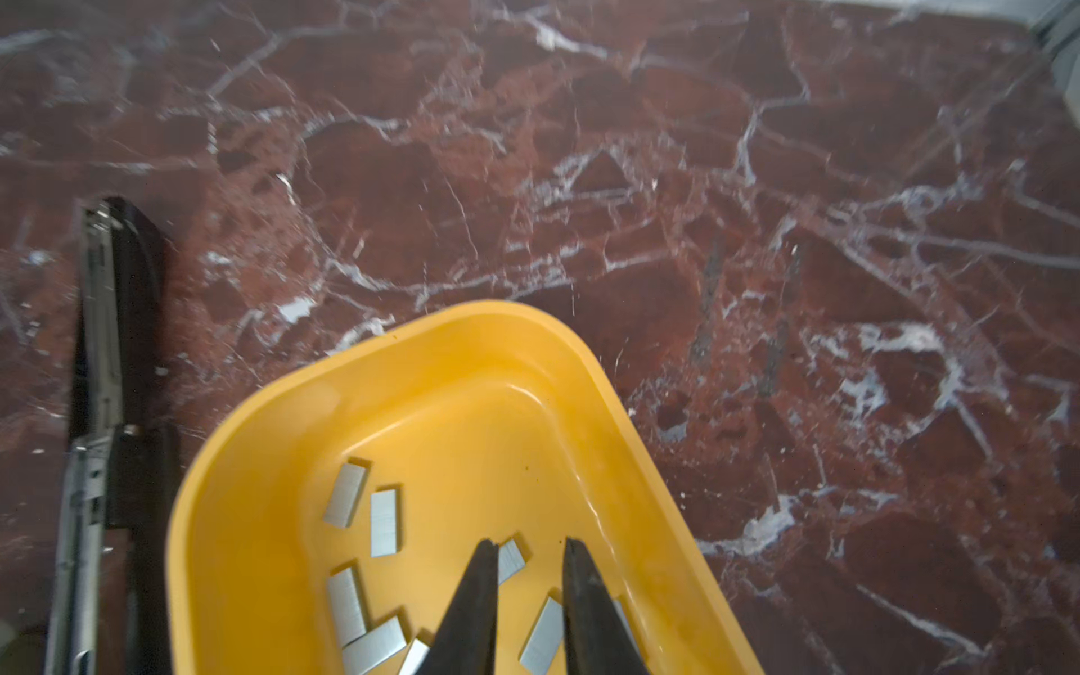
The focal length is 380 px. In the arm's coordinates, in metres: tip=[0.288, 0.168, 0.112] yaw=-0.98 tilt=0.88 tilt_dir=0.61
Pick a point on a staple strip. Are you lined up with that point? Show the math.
Staple strip: at (512, 561)
Spot straight below the gripper: (526, 537)
Error right in the image ≈ -0.007 m
Error up in the image ≈ -0.009 m
Image right, in the arm's axes = (cos(yaw), sin(yaw)) = (cos(-0.98), sin(-0.98)) = (0.557, -0.830)
Image up, in the arm's axes = (-sin(yaw), cos(yaw)) = (0.830, 0.557)
Move = error right × image right + error up × image up = -0.007 × (0.557, -0.830) + (-0.009) × (0.830, 0.557) = (-0.011, 0.001) m
New position = tip + move = (0.288, 0.168) + (-0.011, 0.001) = (0.277, 0.169) m
Distance to move = √((-0.011)² + 0.001²) = 0.011 m
Lined up (within 0.02 m)? 0.011 < 0.02, so yes
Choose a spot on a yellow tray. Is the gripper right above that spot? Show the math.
Yellow tray: at (274, 419)
Spot straight below the gripper: (526, 537)
Error right in the image ≈ -0.102 m
Error up in the image ≈ 0.044 m
Image right, in the arm's axes = (cos(yaw), sin(yaw)) = (cos(-0.98), sin(-0.98)) = (0.557, -0.830)
Image up, in the arm's axes = (-sin(yaw), cos(yaw)) = (0.830, 0.557)
Move = error right × image right + error up × image up = -0.102 × (0.557, -0.830) + 0.044 × (0.830, 0.557) = (-0.020, 0.109) m
New position = tip + move = (0.288, 0.168) + (-0.020, 0.109) = (0.268, 0.277) m
Distance to move = √((-0.020)² + 0.109²) = 0.111 m
Lined up (within 0.02 m)? 0.111 ≥ 0.02, so no
